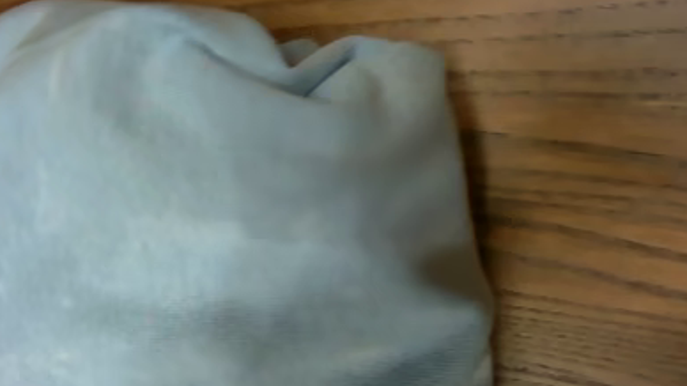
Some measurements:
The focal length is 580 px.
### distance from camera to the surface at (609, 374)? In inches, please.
6.0 in.

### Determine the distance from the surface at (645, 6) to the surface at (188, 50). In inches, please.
My estimate is 4.3 in.

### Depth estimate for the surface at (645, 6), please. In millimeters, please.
Close to 139 mm.

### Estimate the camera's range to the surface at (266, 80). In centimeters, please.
Close to 14.1 cm.

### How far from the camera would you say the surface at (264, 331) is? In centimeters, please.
13.5 cm from the camera.

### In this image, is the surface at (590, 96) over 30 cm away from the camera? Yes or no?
no

